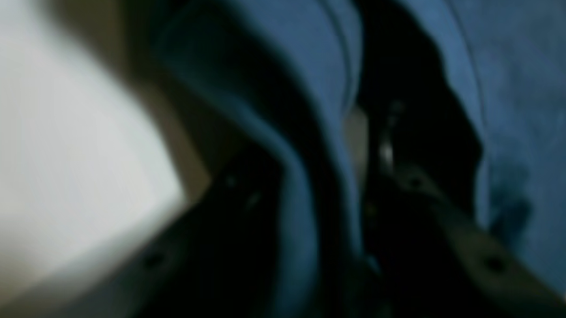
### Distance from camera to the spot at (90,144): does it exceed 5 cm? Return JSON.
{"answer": true}

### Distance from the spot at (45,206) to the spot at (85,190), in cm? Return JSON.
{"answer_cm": 0.8}

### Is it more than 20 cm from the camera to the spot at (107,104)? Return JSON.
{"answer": false}

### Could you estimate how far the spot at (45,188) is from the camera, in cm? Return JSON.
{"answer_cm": 8.1}

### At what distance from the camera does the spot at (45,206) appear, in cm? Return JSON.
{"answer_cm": 8.2}

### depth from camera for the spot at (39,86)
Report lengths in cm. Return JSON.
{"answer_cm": 7.5}

